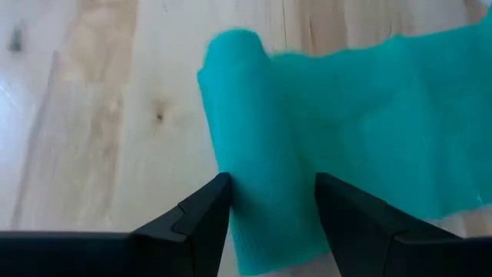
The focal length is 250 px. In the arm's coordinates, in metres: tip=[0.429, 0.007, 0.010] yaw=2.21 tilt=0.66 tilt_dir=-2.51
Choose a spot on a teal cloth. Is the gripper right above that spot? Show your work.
Teal cloth: at (371, 115)
Spot straight below the gripper: (268, 186)
Offset right in the image: about 0.060 m
Offset up in the image: about 0.040 m
Image right, in the arm's axes = (cos(yaw), sin(yaw)) = (cos(2.21), sin(2.21)) = (-0.597, 0.803)
Image up, in the arm's axes = (-sin(yaw), cos(yaw)) = (-0.803, -0.597)
Move = offset right * image right + offset up * image up = 0.060 * (-0.597, 0.803) + 0.040 * (-0.803, -0.597) = (-0.068, 0.024) m
Goal = tip + move = (0.429, 0.007) + (-0.068, 0.024) = (0.361, 0.031) m
Length of the move = sqrt((-0.068)^2 + 0.024^2) = 0.072 m
Lined up (within 0.02 m)? 0.072 >= 0.02, so no
